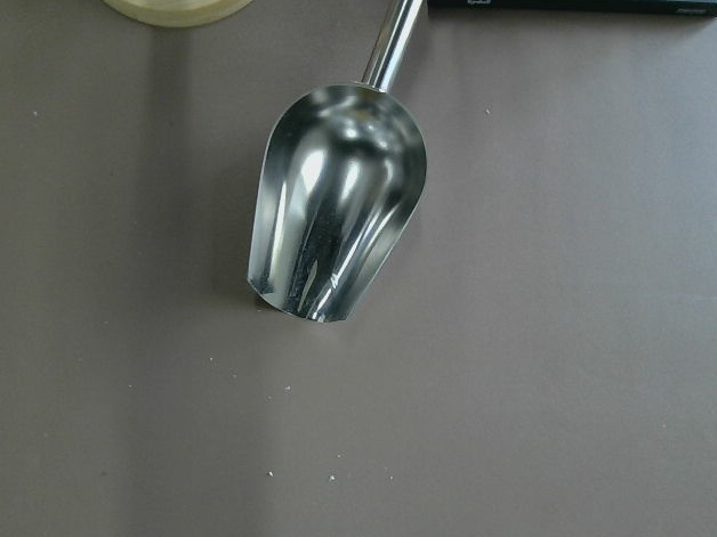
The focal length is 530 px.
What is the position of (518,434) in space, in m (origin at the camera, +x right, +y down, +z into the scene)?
(0.105, 0.109, 0.347)

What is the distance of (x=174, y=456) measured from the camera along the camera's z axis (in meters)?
0.339

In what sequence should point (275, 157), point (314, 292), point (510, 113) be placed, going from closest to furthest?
1. point (275, 157)
2. point (314, 292)
3. point (510, 113)

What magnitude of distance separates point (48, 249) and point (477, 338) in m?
0.287

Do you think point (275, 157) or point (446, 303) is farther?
point (446, 303)

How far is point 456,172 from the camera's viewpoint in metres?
0.354

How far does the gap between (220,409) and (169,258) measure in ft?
0.342

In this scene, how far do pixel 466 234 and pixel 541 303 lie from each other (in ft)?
0.224

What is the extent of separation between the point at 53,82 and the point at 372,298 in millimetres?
256

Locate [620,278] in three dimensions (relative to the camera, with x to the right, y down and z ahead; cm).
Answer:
(17.6, 0.7, 35.5)

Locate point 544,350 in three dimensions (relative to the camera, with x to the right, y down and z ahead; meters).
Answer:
(0.123, 0.055, 0.351)

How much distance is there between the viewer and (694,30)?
36.6 centimetres

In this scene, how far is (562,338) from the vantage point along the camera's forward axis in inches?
13.84

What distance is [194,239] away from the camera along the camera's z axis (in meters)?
0.347

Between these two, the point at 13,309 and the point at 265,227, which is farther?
the point at 13,309

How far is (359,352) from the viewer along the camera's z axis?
346 millimetres

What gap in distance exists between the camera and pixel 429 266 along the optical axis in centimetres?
35.1

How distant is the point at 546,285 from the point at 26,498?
36.3cm

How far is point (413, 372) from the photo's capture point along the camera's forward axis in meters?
0.347

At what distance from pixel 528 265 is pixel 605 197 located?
0.232 feet

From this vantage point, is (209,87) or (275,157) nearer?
(275,157)

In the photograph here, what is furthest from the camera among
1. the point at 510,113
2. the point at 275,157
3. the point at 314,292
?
the point at 510,113

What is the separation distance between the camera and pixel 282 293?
0.334 meters
